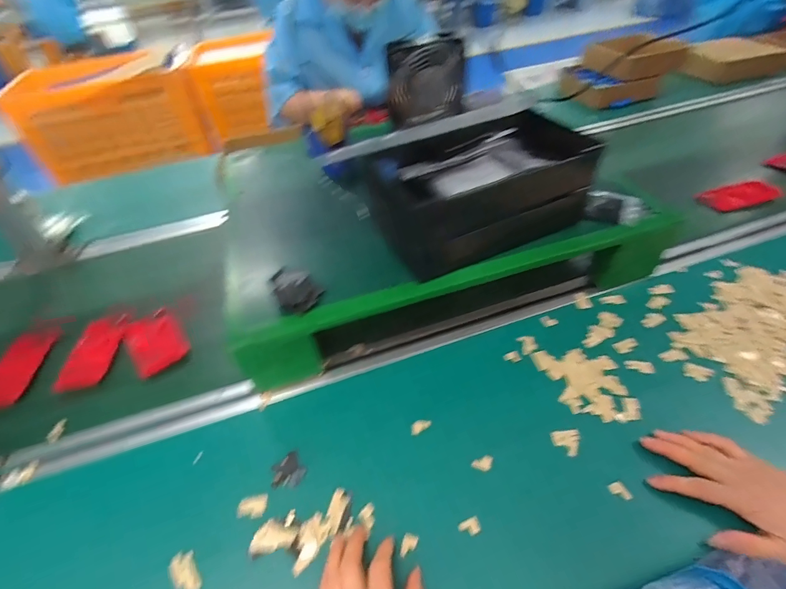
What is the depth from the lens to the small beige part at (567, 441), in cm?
43.7
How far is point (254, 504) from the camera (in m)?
0.410
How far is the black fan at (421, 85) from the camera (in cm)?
73.0
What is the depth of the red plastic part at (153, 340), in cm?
57.1
